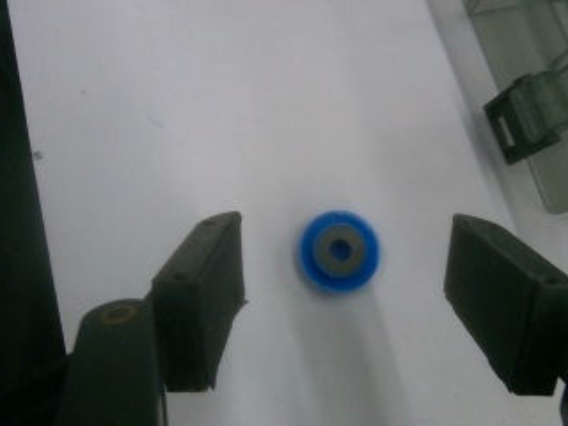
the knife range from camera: Not in the image
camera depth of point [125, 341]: 0.061 m
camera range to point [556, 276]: 0.066 m
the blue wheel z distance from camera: 0.140 m
